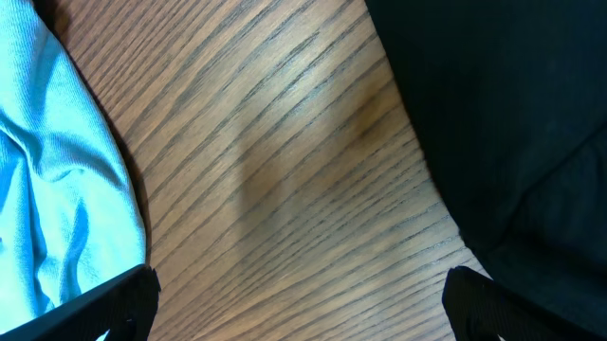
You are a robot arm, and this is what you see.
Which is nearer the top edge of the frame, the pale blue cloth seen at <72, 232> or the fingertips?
The pale blue cloth seen at <72, 232>
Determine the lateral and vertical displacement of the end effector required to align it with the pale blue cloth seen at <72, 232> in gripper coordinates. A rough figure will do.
14 centimetres left, 4 centimetres down
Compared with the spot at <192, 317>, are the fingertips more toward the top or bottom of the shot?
Top
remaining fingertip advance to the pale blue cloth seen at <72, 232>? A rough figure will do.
Approx. 8 centimetres
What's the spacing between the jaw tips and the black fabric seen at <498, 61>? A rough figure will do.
Approx. 12 centimetres
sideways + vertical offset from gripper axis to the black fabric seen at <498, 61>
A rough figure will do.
8 centimetres right, 6 centimetres up
